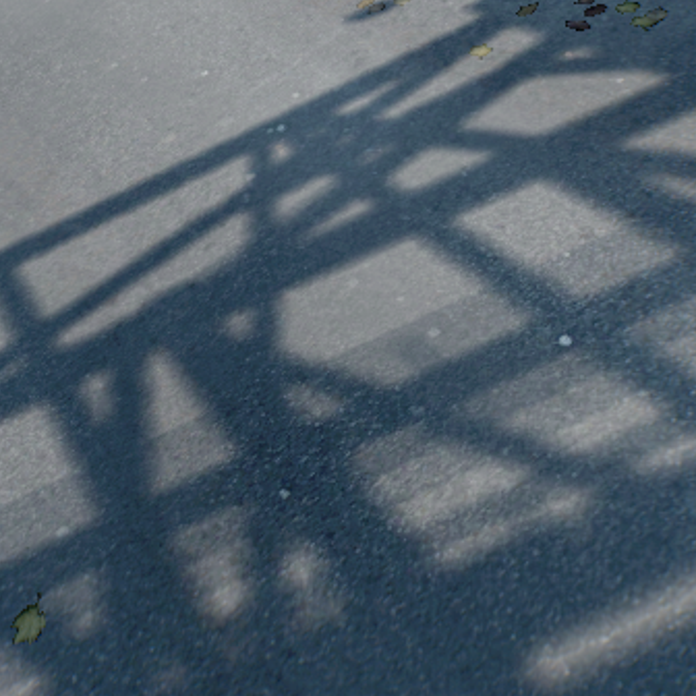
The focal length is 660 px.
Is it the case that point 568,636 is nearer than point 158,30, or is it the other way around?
point 568,636

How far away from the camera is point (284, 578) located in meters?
2.72

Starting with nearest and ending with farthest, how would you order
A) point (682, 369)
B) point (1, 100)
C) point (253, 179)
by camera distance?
point (682, 369)
point (253, 179)
point (1, 100)

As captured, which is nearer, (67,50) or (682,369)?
(682,369)

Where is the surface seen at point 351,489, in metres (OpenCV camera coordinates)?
(0.00, 0.56, 2.86)

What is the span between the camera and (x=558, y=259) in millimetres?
3303

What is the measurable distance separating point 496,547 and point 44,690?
1786 millimetres

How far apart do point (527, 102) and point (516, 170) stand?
0.62 metres

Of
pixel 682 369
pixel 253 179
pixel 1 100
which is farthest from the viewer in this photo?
pixel 1 100

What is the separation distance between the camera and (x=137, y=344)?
3.51 metres

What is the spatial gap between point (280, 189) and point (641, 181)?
6.54 ft

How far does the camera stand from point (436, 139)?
13.0 ft

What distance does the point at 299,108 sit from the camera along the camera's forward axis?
4426 mm

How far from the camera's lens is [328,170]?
157 inches

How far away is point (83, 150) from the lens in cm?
467

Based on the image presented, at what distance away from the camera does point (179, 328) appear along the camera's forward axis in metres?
3.52

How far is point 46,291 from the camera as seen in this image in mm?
3885

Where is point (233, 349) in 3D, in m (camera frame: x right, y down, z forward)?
(-0.60, -0.01, 3.37)

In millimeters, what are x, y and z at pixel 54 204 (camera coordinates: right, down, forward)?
(-2052, -1011, 4365)

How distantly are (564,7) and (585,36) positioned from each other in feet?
1.33

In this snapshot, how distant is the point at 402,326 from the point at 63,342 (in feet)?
6.21

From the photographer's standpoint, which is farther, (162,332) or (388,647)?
(162,332)

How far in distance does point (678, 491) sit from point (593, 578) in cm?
46
